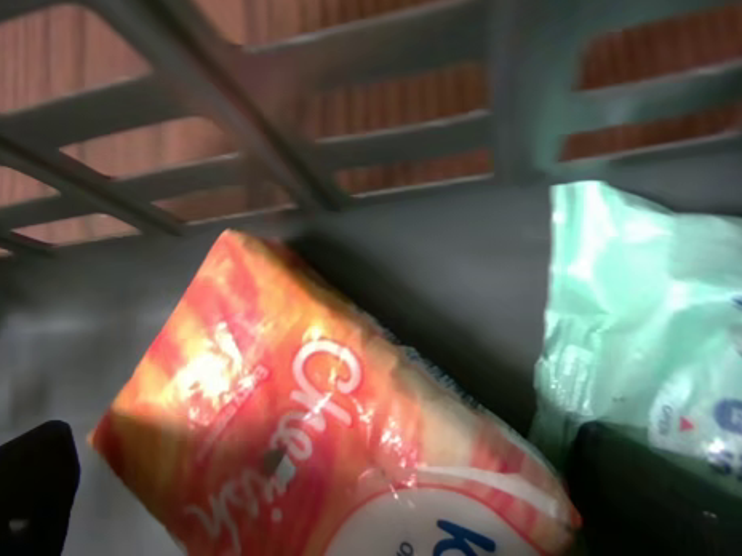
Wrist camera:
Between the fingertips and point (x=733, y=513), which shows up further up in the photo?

the fingertips

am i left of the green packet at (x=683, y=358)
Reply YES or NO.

YES

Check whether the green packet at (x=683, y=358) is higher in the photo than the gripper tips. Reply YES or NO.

YES

